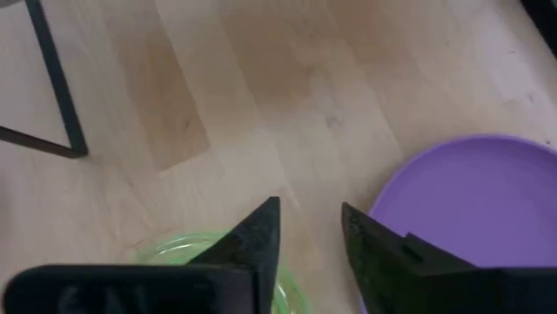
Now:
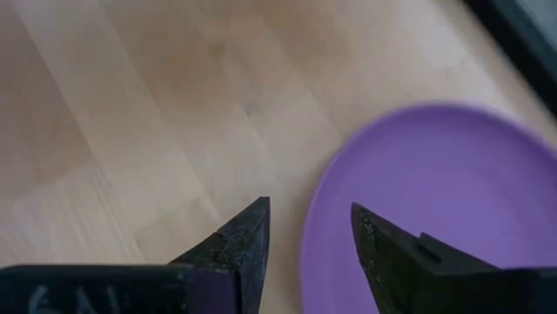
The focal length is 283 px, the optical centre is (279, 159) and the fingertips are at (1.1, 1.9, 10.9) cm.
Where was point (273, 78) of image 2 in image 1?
[353, 98]
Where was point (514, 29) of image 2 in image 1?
out of view
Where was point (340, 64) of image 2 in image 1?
[413, 90]
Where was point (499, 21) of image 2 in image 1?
out of view
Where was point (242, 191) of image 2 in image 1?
[317, 184]
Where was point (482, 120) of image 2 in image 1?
[542, 155]
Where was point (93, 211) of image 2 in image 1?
[210, 187]
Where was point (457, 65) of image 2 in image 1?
[526, 99]
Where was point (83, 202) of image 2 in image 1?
[204, 180]
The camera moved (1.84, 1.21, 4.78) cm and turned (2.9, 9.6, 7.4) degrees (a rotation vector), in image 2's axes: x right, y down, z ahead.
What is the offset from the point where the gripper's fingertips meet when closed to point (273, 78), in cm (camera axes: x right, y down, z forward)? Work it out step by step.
In image 1: (353, 98)
Lens distortion: small
With the camera's turn undone = (353, 98) rotated by (-2.9, -9.6, -7.4) degrees = (296, 109)
Disparity in y = 109 - 78 = 31 px
Pixels from centre = 109 - 159 = -50 px
Depth = (focal length * move down - pixels from centre * move ahead) / disparity = (283 * 1.21 - (-50) * 4.78) / 31 = (342.43 - (-239)) / 31 = 581.43 / 31 = 18.8 cm
Right of the camera = (x - centre x) * depth / focal length = (273 - 279) * 18.8 / 283 = -0.4 cm
Down from the camera = (y - centre y) * depth / focal length = (78 - 159) * 18.8 / 283 = -5.4 cm
Offset = (right, down, depth) - fingertips = (-0.4, -5.4, 18.8) - (1.1, 1.9, 10.9) = (-1.5, -7.3, 7.9) cm
Would the fingertips close on that exact spot? no
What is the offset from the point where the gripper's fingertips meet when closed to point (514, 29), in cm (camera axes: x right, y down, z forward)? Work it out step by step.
In image 1: out of view, so can't triangulate
Depth by eye ≈ 21.7 cm
Right of the camera ≈ 18.2 cm
Down from the camera ≈ -10.1 cm
Offset = (right, down, depth) - fingertips = (18.2, -10.1, 21.7) - (1.1, 1.9, 10.9) = (17.1, -12.0, 10.8) cm
Would the fingertips close on that exact spot? no
